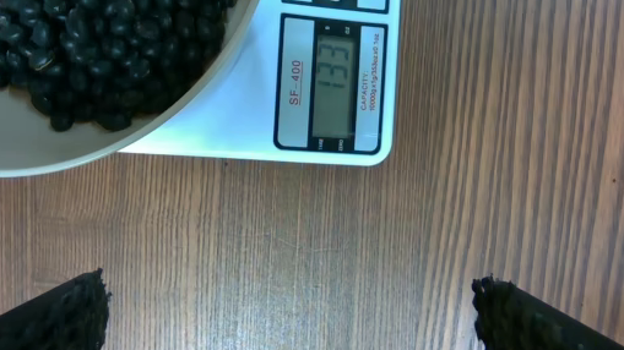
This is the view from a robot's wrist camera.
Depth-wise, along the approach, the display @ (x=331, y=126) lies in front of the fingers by 12 centimeters.
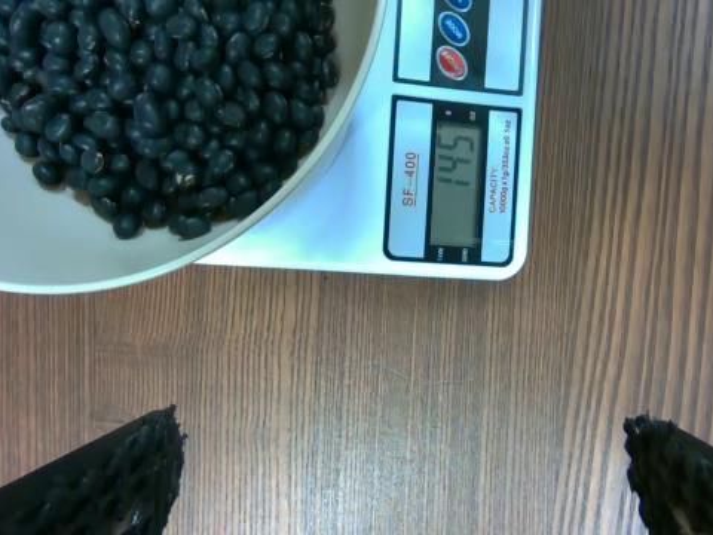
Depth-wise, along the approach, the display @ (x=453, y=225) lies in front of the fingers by 12 centimeters.
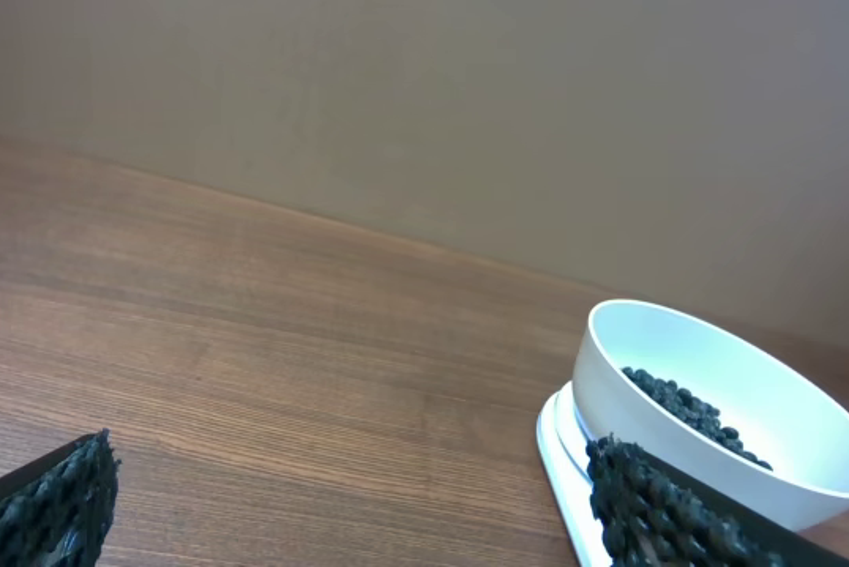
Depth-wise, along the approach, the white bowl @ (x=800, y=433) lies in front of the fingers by 18 centimeters.
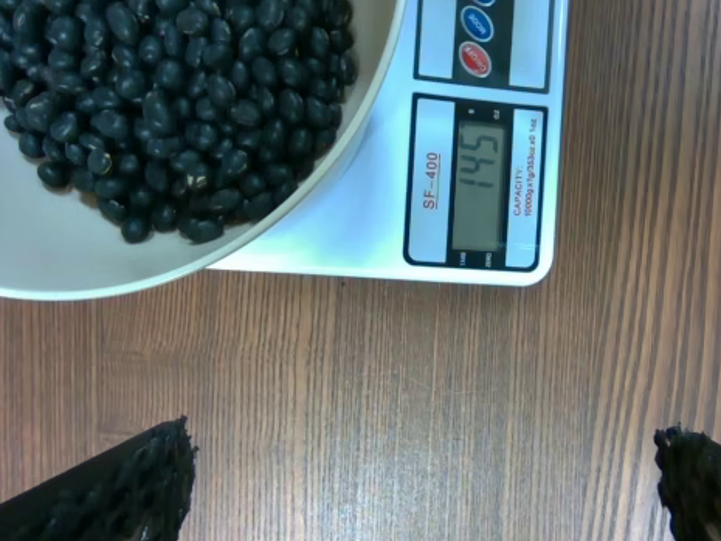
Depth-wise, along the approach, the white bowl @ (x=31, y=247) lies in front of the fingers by 6 centimeters.
